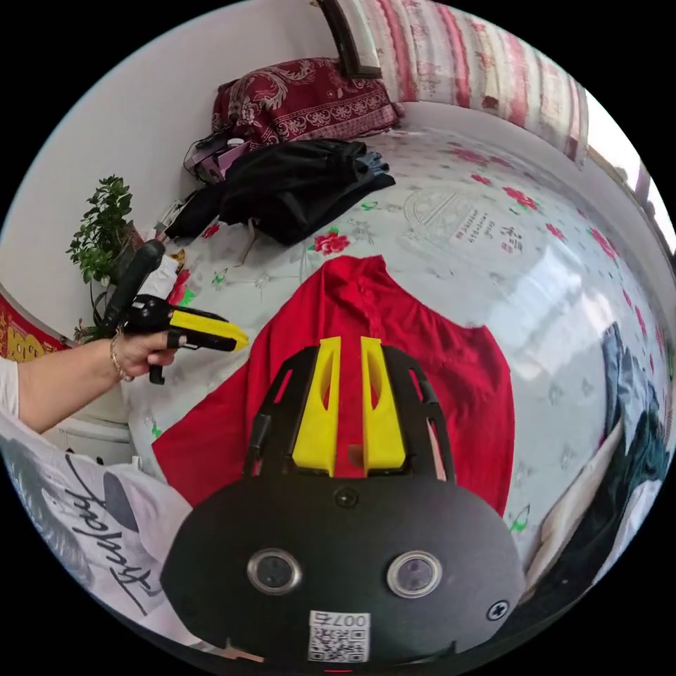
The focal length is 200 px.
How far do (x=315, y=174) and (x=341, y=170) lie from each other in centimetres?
4.8

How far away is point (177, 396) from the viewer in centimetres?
33.7

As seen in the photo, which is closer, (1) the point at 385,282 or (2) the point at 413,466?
(2) the point at 413,466

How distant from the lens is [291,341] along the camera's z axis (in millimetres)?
320

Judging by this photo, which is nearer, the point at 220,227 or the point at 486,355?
the point at 486,355

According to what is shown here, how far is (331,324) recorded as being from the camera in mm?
317

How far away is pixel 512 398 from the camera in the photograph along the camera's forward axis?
0.724ft

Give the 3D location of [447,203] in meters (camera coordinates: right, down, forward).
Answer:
(0.304, -0.394, 0.423)

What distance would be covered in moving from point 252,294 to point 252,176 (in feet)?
0.847

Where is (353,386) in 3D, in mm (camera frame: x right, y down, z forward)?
(20, 59, 277)

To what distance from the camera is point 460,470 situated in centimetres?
20.5

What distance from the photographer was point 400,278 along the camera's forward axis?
1.140 ft

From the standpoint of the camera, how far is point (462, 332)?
0.283 metres

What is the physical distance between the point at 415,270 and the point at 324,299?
186mm

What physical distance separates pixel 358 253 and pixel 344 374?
25.8cm

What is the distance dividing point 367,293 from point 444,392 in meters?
0.198

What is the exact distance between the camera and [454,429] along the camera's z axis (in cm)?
22.6

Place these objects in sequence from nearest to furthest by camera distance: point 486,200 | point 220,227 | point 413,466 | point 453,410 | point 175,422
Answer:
point 413,466
point 453,410
point 175,422
point 486,200
point 220,227

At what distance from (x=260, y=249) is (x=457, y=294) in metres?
0.467

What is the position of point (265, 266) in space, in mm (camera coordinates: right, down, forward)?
(-174, -181, 423)

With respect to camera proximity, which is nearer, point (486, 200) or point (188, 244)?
point (486, 200)

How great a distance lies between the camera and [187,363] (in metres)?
0.360

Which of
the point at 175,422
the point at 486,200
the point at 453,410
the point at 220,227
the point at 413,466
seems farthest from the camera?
the point at 220,227
